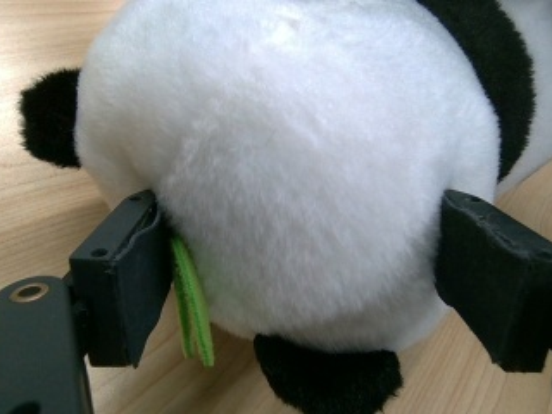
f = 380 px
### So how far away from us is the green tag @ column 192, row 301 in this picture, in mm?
It's 86 mm away.

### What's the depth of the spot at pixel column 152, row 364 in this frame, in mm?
Looks like 125 mm.

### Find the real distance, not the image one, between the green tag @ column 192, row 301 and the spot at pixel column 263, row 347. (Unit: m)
About 0.02 m, straight-line.

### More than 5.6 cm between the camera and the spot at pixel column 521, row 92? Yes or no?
Yes.

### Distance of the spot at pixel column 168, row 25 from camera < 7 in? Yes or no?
Yes.

